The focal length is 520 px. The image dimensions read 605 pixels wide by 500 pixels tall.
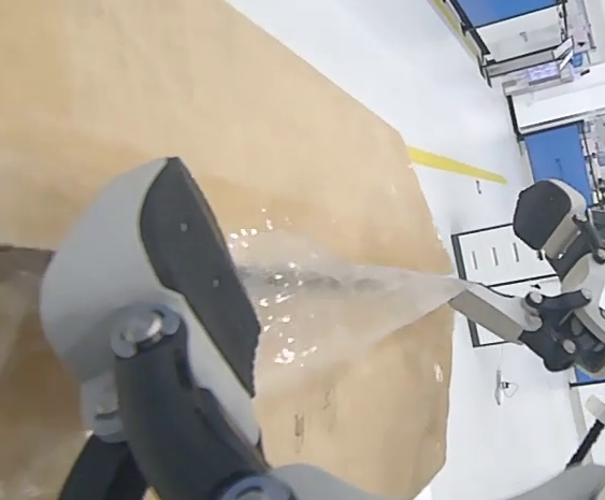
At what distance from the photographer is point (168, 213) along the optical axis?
0.101 meters

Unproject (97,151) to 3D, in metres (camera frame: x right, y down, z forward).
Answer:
(-0.054, -0.027, 0.151)

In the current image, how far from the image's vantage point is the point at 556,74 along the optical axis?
200.46 inches

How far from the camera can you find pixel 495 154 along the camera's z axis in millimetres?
4606

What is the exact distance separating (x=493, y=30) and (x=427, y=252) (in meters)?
4.807

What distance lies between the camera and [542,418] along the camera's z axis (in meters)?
4.181

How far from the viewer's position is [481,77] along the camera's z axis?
15.652ft

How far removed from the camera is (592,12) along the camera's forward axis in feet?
17.098

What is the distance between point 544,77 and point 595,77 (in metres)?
0.578

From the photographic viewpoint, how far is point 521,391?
12.285ft

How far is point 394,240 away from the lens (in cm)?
31.1

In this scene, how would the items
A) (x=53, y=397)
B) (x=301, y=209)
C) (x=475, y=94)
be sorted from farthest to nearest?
1. (x=475, y=94)
2. (x=301, y=209)
3. (x=53, y=397)

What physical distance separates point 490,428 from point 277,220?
3.233 m

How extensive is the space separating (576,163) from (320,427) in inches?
241.55

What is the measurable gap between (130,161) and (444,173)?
327.1cm

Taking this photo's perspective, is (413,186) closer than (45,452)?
No

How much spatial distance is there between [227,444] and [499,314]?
236 mm

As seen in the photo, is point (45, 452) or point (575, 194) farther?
point (575, 194)

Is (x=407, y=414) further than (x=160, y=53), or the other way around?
(x=407, y=414)

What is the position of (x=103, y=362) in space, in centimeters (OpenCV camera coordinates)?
(-3.1, 1.7, 9.4)

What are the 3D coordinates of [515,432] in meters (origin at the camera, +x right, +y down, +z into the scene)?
(1.429, 1.271, 3.452)

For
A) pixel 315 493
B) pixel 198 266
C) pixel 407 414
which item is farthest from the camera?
pixel 407 414

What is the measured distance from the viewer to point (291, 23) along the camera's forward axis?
1.818m
